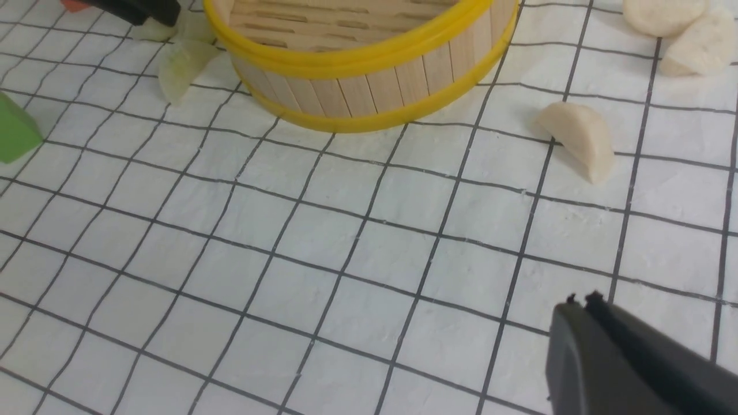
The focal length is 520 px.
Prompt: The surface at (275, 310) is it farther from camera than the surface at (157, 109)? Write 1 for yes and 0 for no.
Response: 0

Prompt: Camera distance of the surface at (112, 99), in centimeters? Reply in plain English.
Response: The photo places the surface at (112, 99) at a depth of 44.0 cm.

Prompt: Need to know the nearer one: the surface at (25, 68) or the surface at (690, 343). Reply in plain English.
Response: Measured from the camera, the closer of the surface at (25, 68) and the surface at (690, 343) is the surface at (690, 343).

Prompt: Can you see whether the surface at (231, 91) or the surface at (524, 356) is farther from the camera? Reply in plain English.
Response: Given the surface at (231, 91) and the surface at (524, 356), the farther one from the lens is the surface at (231, 91).

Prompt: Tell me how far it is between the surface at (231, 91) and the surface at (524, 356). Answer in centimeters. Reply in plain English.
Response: A string stretched from the surface at (231, 91) to the surface at (524, 356) would measure 29.4 cm.

